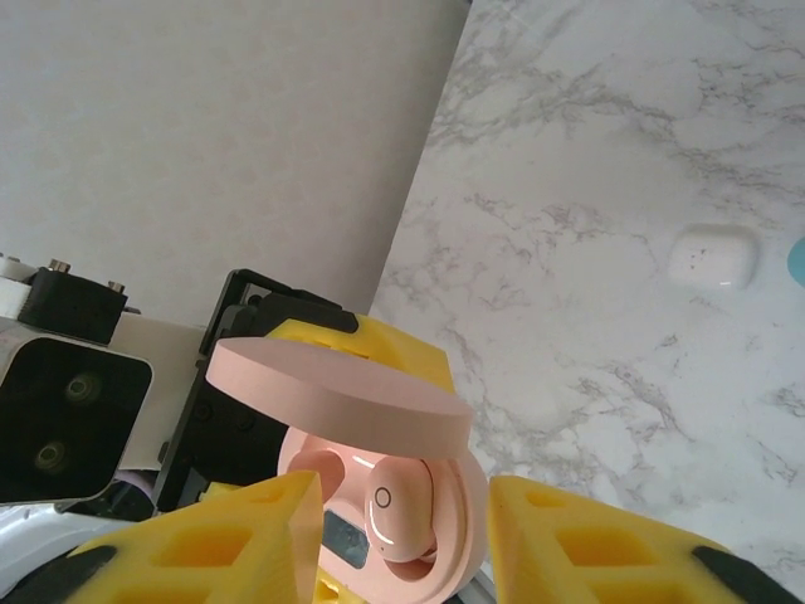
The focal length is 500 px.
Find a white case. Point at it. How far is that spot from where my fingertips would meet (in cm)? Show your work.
Where the fingertips would meet: at (404, 494), depth: about 9.3 cm
White case: at (712, 257), depth: about 37.7 cm
Forward = object depth - fingertip depth = 37.7 - 9.3 = 28.4 cm
Right of the fingertips: about 23.7 cm
Down from the fingertips: about -7.3 cm
Total distance = sqrt(forward^2 + right^2 + down^2) = sqrt(28.4^2 + 23.7^2 + (-7.3)^2) = 37.7 cm
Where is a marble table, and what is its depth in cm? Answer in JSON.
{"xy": [604, 151], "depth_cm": 49.0}
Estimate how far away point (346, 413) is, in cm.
7.7
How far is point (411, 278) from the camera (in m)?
0.710
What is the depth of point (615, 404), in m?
0.420
